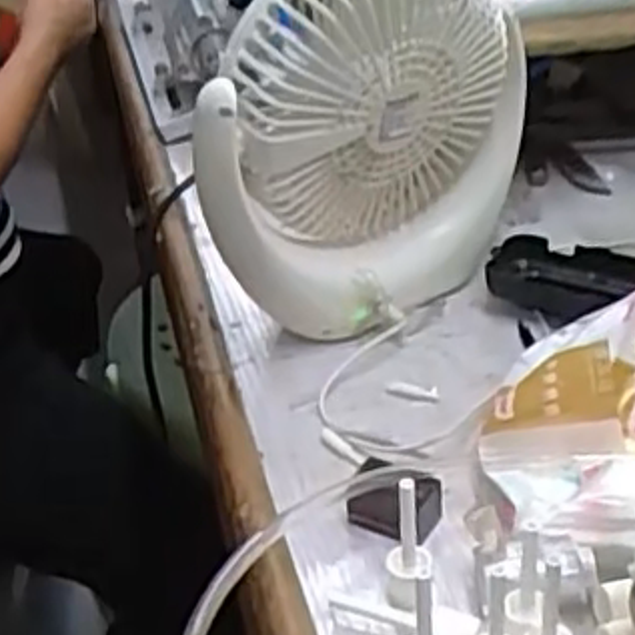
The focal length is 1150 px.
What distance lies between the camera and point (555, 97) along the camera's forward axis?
0.920 metres

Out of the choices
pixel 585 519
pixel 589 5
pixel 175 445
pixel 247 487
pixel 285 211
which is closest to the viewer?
pixel 585 519

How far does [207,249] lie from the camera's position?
30.69 inches

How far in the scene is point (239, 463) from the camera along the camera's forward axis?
570mm

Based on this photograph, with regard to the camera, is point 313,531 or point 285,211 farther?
point 285,211

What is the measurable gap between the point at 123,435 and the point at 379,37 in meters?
0.538

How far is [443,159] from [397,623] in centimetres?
29.5

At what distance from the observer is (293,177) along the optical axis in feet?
1.992

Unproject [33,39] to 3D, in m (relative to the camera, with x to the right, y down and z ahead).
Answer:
(-0.269, -0.264, 1.097)

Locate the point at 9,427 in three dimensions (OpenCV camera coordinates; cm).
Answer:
(-25.4, 9.1, 96.2)

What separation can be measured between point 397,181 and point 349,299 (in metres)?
0.075

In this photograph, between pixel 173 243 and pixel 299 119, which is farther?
pixel 173 243

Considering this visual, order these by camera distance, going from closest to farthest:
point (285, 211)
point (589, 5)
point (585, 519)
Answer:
point (585, 519) → point (285, 211) → point (589, 5)

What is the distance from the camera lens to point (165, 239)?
0.774 meters

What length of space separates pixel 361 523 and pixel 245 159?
199 millimetres

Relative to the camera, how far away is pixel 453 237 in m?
0.692

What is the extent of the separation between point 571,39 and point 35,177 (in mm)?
1958

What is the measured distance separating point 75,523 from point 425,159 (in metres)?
0.502

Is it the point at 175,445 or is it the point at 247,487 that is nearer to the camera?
the point at 247,487

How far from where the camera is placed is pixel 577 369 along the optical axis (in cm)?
53.1

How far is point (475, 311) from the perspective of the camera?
0.681 m

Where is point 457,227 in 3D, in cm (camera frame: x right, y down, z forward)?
(8.5, -5.4, 69.2)

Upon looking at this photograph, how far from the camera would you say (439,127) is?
2.091 ft
